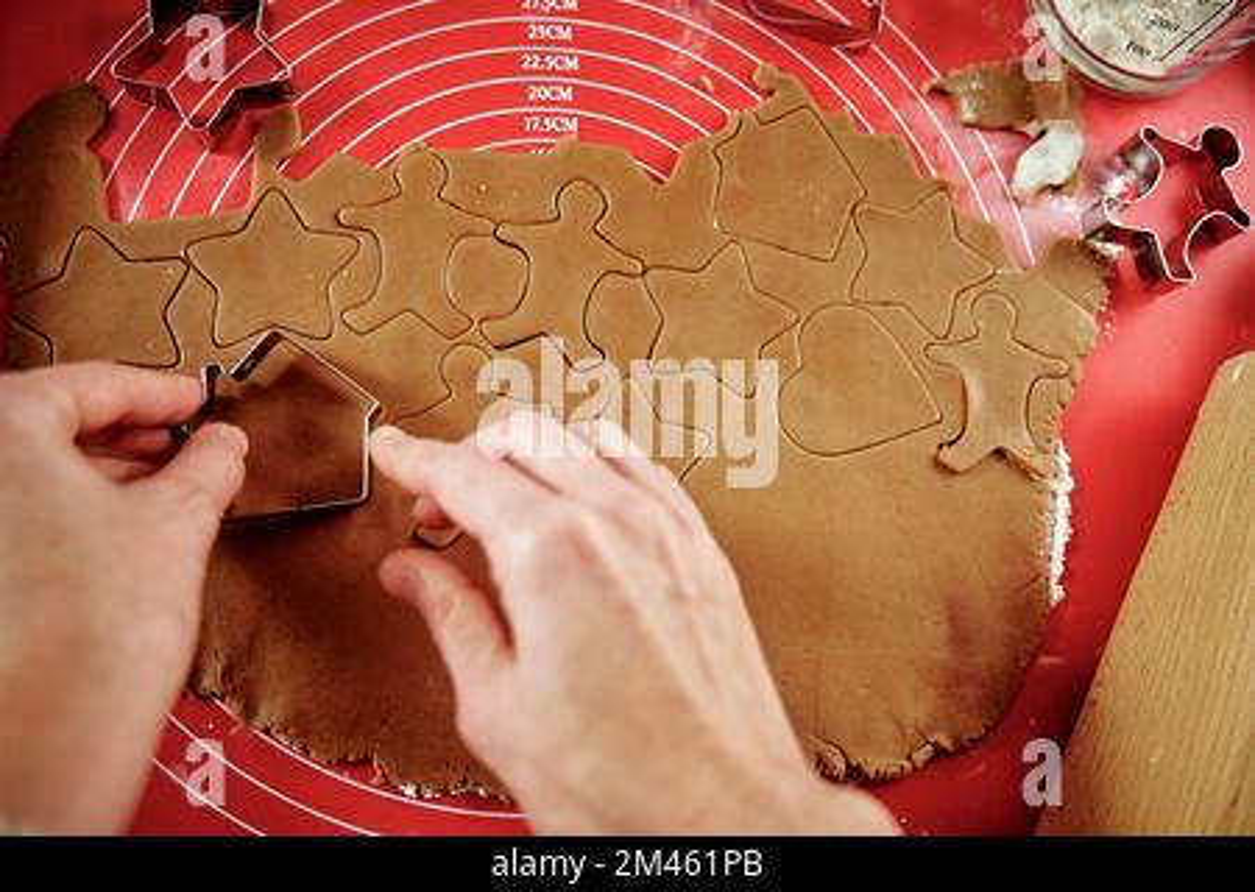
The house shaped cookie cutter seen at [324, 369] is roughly 0.063 m across.
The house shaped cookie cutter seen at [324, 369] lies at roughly 0.468 m from the camera.
